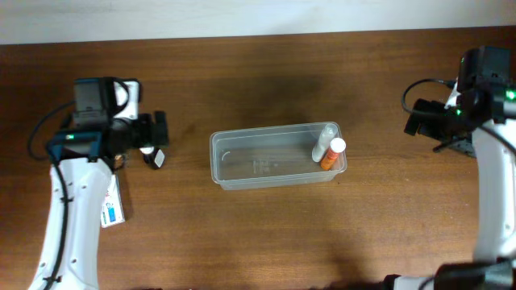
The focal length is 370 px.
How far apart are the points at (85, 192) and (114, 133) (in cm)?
10.5
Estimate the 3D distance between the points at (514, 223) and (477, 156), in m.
0.10
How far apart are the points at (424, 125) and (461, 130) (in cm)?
8.6
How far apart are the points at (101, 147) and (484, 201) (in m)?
0.50
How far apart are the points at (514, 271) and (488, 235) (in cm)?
5.0
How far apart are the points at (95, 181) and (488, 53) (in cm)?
58.0
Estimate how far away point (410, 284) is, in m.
0.63
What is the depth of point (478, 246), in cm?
44.1
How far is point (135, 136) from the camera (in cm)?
65.5
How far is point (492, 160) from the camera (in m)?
0.46
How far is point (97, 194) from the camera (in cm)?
48.1
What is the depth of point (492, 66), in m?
0.54
